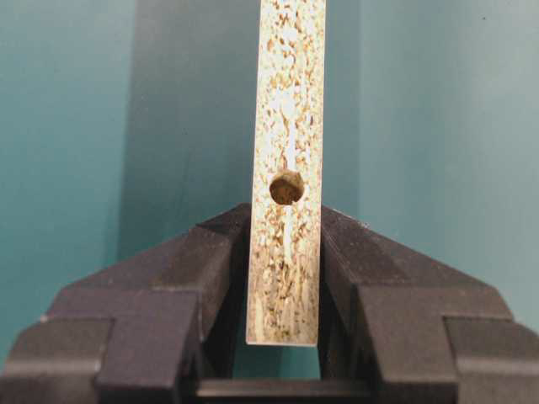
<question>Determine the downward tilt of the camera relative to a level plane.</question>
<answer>80°</answer>
